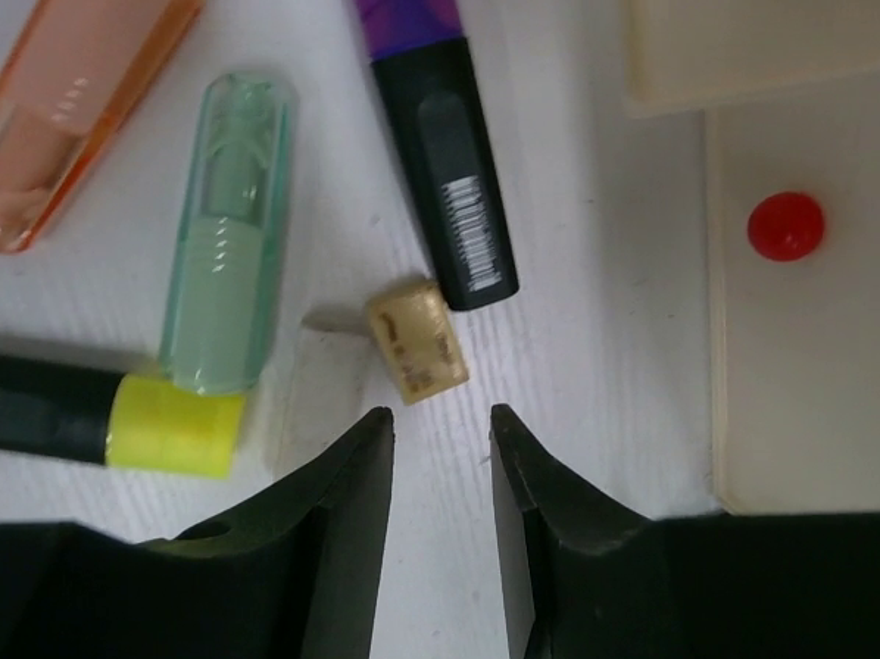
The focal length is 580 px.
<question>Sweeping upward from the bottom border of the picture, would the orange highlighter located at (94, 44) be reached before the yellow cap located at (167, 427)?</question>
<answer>No</answer>
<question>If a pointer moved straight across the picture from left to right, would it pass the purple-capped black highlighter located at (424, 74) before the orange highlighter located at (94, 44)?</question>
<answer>No</answer>
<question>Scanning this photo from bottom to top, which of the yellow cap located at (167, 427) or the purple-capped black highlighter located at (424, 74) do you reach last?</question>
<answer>The purple-capped black highlighter</answer>
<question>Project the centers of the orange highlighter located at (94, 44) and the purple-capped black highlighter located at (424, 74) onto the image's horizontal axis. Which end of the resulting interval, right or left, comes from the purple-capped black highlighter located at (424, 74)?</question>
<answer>Right</answer>
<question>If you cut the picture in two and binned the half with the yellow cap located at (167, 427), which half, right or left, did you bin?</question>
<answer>Left</answer>
